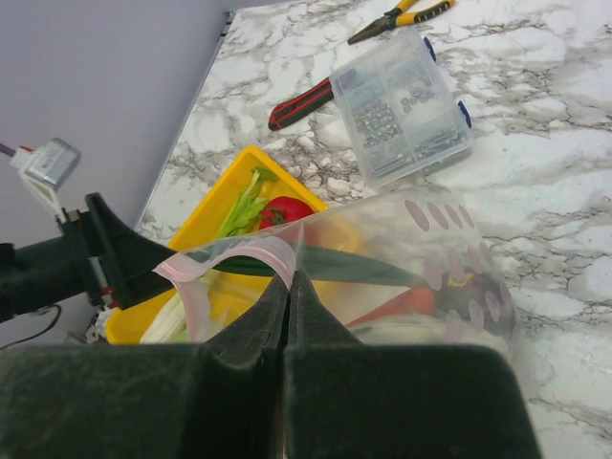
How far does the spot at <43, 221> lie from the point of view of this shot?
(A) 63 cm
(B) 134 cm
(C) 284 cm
A
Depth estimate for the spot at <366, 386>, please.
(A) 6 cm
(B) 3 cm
B
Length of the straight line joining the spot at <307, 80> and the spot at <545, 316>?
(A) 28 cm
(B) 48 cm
B
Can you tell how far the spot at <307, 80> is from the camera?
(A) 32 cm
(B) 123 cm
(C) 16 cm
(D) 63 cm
D
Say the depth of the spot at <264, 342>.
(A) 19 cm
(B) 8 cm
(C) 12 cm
B
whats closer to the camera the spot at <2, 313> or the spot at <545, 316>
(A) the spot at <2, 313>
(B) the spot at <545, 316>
A
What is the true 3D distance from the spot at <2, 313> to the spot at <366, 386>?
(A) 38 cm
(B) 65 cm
A
